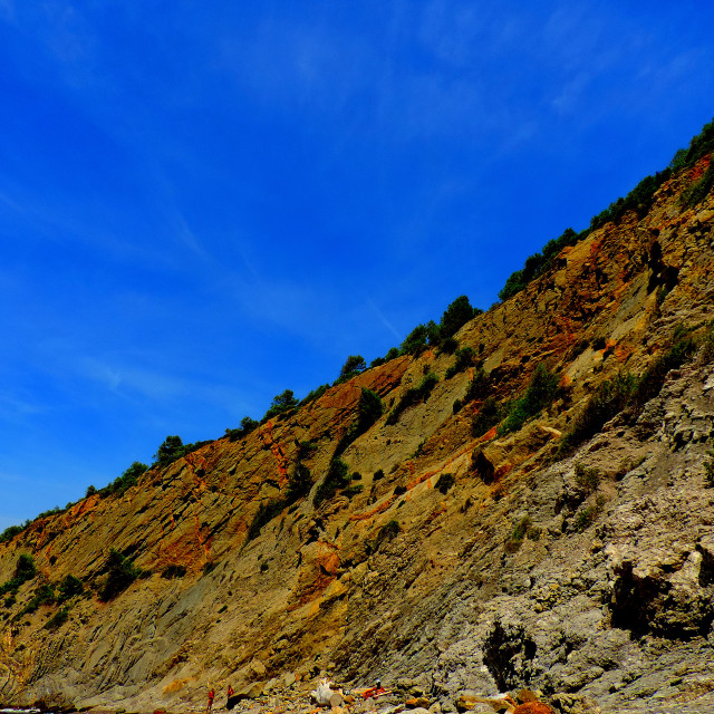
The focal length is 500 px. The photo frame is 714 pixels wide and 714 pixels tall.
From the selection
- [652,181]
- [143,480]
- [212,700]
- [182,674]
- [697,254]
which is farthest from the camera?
[143,480]

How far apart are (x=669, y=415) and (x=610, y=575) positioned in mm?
4682

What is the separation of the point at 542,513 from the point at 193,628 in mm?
24970

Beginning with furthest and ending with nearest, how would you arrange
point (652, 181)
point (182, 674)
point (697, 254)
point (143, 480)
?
point (143, 480) → point (652, 181) → point (182, 674) → point (697, 254)

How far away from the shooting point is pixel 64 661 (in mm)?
36375

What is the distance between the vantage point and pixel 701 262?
17.2m

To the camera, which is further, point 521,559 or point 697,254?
point 697,254

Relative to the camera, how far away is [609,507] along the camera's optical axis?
36.2ft

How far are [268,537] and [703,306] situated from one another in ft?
93.4

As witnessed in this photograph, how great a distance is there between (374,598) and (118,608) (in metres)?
28.4

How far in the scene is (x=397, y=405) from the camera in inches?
1436

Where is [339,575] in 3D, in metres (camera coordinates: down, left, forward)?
(10.09, 0.80, 23.27)

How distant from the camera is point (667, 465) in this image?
34.3 feet

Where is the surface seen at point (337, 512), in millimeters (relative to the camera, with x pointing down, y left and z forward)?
(8896, 1116, 28750)

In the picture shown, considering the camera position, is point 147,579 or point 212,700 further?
point 147,579

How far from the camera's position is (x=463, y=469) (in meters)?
21.3

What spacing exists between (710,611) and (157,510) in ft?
156

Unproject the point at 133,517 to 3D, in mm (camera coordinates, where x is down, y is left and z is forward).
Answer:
(15327, 21415, 48156)

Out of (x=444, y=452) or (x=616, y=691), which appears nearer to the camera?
(x=616, y=691)

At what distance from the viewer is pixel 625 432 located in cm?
1311

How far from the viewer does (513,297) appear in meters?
37.1

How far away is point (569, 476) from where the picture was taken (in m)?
13.4

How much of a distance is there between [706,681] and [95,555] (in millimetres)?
51544
